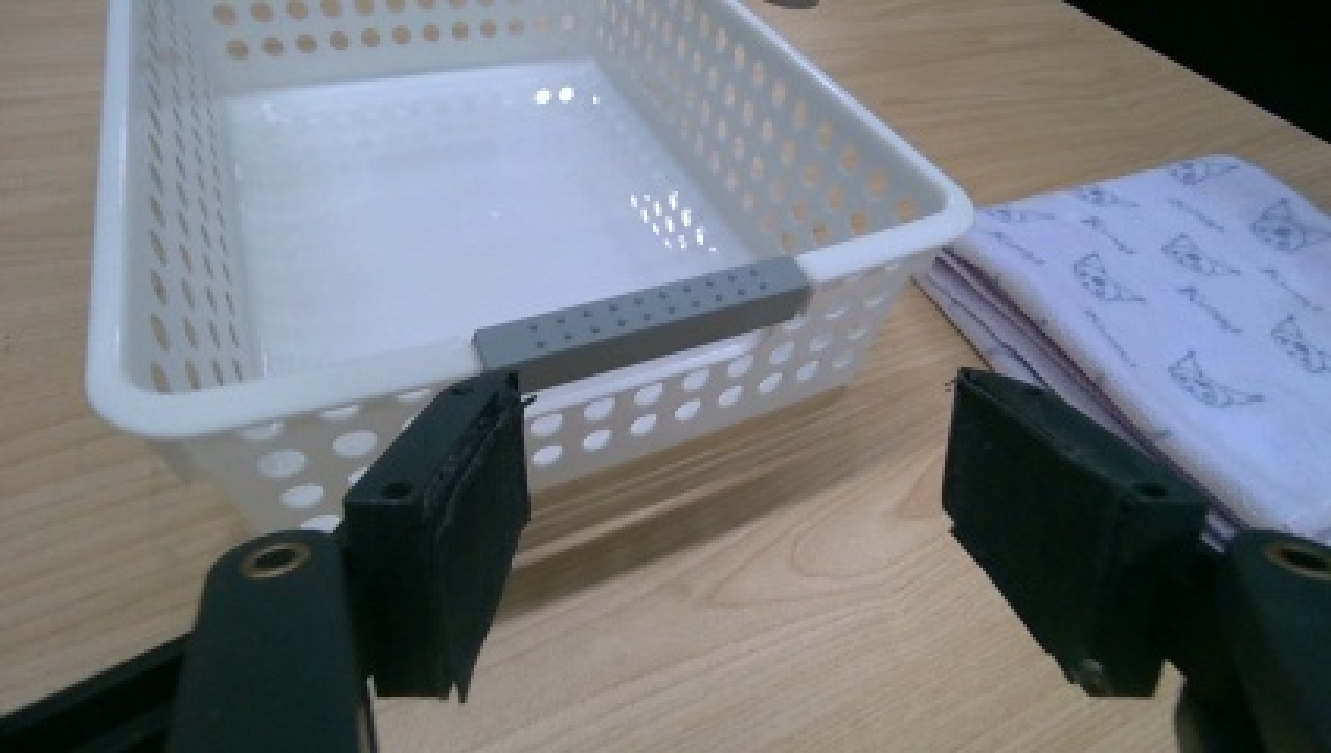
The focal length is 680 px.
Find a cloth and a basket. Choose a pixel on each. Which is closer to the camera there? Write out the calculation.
Cloth: at (1134, 290), depth ≈ 26.8 cm
Basket: at (437, 189), depth ≈ 30.0 cm
Depths: 26.8 < 30.0
Closer to the camera: cloth
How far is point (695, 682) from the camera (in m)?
0.179
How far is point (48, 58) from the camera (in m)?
0.336
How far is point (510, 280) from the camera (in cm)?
26.8
